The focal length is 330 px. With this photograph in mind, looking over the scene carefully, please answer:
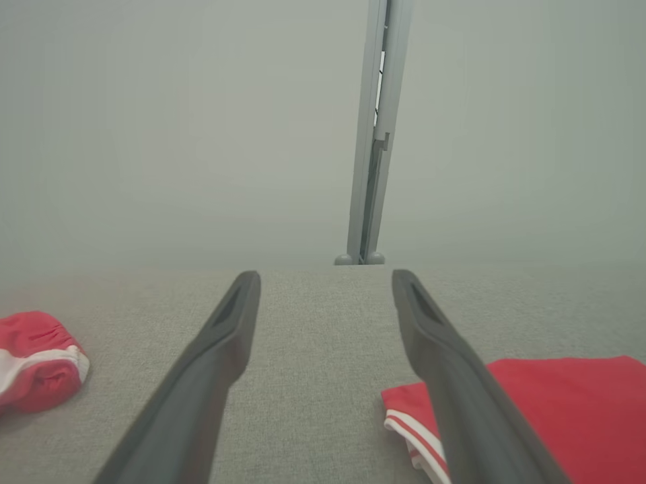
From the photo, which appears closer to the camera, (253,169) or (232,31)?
(232,31)

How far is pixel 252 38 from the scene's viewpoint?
55.5 centimetres

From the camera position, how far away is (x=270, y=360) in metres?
0.268

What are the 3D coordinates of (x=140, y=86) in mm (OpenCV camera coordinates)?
(-305, -261, 565)

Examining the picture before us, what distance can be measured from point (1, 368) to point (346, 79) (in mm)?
592

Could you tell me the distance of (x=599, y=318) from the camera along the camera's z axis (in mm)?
341

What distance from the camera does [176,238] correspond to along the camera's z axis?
0.685 meters

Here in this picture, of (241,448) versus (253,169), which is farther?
(253,169)

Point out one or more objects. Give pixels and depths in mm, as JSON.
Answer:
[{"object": "folded garment", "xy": [580, 417], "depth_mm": 195}]

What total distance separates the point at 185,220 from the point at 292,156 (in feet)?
0.822

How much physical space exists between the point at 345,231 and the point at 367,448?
0.537 metres

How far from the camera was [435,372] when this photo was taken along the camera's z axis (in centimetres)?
7.5

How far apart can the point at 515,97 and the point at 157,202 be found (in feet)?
2.365

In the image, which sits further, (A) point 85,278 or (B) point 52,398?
(A) point 85,278

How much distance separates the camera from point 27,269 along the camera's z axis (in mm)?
679

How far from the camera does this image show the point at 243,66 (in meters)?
0.570

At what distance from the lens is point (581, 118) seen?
2.126 ft

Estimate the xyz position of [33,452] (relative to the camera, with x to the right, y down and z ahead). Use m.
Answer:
(-0.179, 0.130, 0.194)
